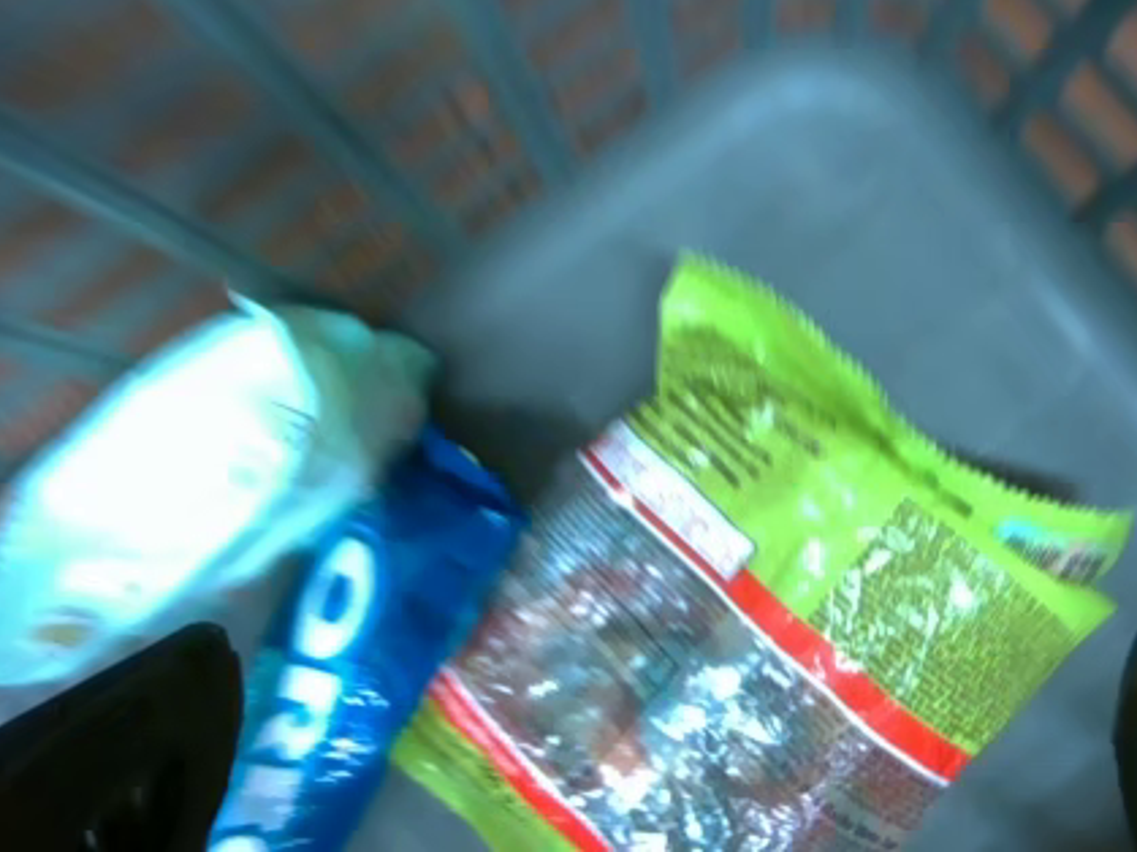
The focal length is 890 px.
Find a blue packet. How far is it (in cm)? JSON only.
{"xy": [375, 620], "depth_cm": 21.2}
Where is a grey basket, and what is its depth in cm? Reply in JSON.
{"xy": [405, 96], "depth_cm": 16.9}
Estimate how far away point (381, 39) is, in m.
0.152
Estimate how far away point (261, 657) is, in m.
0.220
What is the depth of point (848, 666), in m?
0.207
